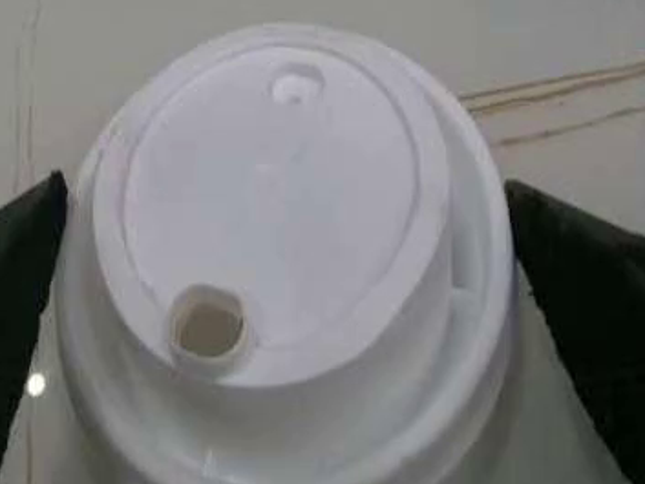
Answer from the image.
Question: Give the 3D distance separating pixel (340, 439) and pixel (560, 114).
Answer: Around 8.2 cm

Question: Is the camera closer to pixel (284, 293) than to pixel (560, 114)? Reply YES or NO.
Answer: YES

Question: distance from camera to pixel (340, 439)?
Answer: Around 10.3 cm

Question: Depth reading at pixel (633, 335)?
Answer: Around 9.9 cm

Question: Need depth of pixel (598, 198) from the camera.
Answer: Around 13.5 cm

